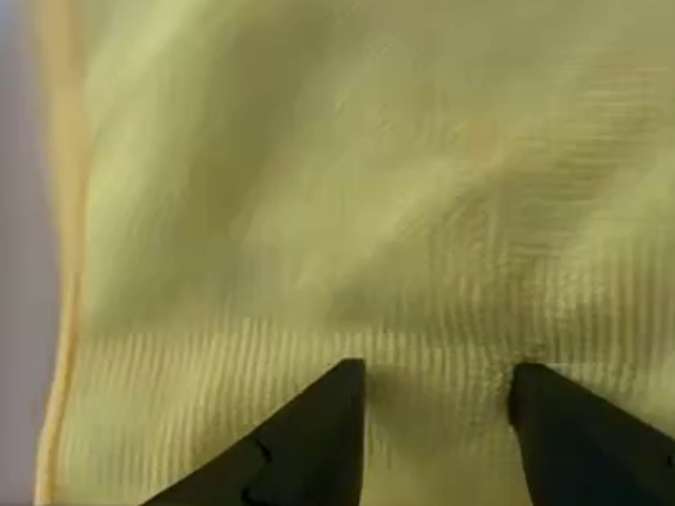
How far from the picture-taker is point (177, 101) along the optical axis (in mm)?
114

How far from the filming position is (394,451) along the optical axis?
10.8cm

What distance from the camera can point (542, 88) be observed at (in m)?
0.10

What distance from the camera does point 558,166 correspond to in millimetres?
97

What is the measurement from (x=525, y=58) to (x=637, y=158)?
2.4cm

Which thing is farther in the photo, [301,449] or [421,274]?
[421,274]

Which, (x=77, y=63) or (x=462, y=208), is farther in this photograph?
(x=77, y=63)

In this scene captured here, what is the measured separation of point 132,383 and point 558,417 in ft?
0.27

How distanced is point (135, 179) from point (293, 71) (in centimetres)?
3.5

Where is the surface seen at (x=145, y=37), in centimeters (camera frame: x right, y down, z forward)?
(-3.4, -3.9, 11.7)

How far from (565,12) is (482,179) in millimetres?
29

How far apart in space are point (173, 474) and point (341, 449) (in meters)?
0.06

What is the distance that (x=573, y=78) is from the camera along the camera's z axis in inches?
3.80

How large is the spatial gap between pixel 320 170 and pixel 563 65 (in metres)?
0.04

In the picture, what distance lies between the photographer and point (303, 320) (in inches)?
4.40

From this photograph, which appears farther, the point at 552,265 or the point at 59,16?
the point at 59,16

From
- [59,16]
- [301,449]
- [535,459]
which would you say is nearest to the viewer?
[301,449]

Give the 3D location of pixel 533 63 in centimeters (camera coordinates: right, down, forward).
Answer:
(3.2, -3.1, 9.9)

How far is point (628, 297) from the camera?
0.303ft

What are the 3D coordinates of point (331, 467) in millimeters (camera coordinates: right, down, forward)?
(-1, 26, 73)

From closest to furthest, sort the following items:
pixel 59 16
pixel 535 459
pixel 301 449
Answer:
pixel 301 449 → pixel 535 459 → pixel 59 16

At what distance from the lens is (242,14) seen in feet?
0.36

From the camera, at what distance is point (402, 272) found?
0.342ft
